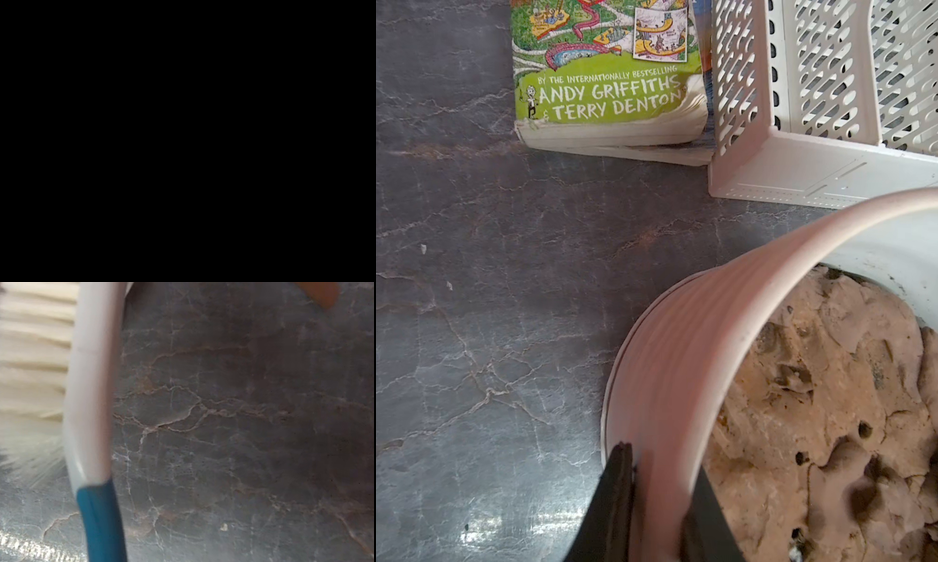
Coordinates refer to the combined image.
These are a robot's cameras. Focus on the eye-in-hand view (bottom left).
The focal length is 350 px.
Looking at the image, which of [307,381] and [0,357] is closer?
[0,357]

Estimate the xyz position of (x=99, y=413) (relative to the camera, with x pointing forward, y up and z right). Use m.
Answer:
(0.077, 0.002, -0.020)

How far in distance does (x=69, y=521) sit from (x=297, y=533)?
5.68 inches

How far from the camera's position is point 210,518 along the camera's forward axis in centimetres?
22.2

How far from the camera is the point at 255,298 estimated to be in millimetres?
237

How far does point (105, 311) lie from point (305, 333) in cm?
18.2

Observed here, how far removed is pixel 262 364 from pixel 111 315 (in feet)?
0.539

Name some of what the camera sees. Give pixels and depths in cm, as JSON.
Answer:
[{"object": "white brush", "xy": [37, 317], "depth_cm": 8.9}]

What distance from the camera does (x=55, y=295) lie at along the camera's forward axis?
0.294 ft

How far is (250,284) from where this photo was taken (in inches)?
9.36

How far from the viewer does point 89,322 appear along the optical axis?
80 mm

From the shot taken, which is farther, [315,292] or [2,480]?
[315,292]

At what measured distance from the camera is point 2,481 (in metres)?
0.212

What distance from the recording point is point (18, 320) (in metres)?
0.088

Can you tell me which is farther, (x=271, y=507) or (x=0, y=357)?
(x=271, y=507)

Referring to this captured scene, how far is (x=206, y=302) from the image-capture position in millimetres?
234

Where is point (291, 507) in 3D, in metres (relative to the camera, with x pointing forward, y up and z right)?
(0.228, -0.050, 0.061)

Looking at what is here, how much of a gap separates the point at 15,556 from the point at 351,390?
0.235 m
